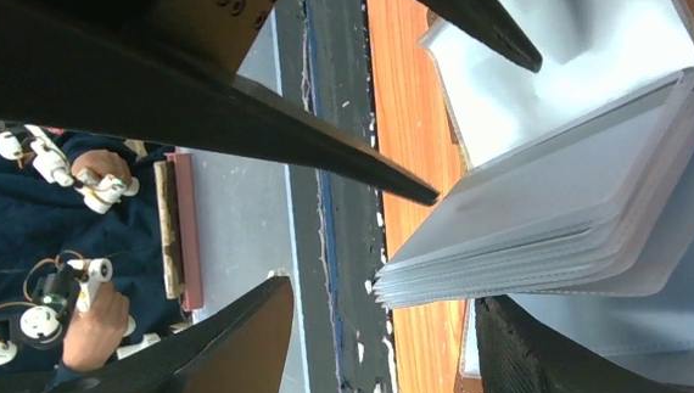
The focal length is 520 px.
Q1. Does pixel (x=332, y=85) appear closer to the camera than pixel (x=628, y=167) in this picture?
A1. nope

Q2. I need to know: is pixel (x=104, y=121) over 24 cm from the camera?
A2. nope

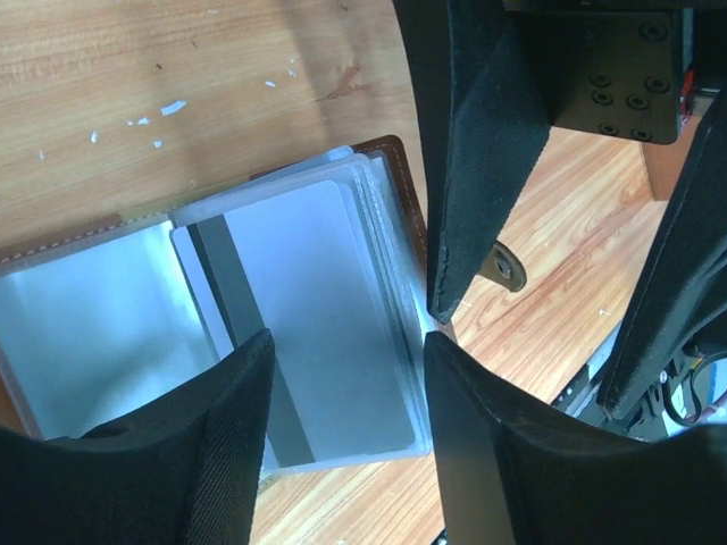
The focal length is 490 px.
Q3. Does pixel (x=551, y=81) appear closer to the camera than pixel (x=424, y=494) in this picture?
A3. yep

Q4. I need to know: is pixel (x=680, y=391) over 67 cm from the camera?
A4. nope

